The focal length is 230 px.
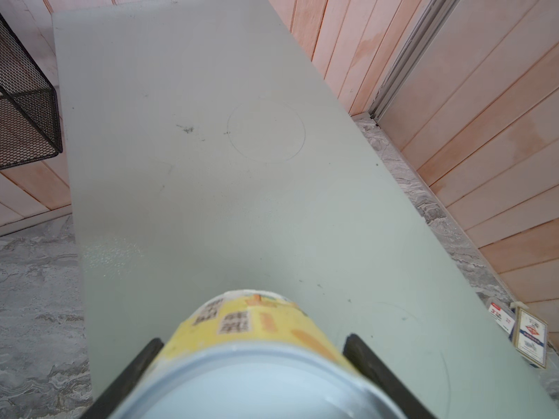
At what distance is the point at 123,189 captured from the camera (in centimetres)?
14.0

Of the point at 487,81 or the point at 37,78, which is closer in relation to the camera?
the point at 37,78

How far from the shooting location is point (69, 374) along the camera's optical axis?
0.351 meters

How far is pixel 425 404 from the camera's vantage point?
0.123m

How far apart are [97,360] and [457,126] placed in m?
0.775

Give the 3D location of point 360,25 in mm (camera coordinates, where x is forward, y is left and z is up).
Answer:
(525, -166, 360)

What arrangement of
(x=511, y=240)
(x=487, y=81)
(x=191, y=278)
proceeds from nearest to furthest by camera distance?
1. (x=191, y=278)
2. (x=487, y=81)
3. (x=511, y=240)

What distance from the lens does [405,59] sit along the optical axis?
0.649 meters

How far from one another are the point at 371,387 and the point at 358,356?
0.053 ft

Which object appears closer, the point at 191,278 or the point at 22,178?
the point at 191,278

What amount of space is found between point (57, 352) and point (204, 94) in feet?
1.593

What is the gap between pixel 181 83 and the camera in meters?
0.186

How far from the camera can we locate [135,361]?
74 mm

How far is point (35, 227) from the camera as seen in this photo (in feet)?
1.433

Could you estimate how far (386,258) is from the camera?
0.154m

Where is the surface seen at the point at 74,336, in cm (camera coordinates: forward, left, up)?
(37.3, 36.5, -21.1)

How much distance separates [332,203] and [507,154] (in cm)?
60.9
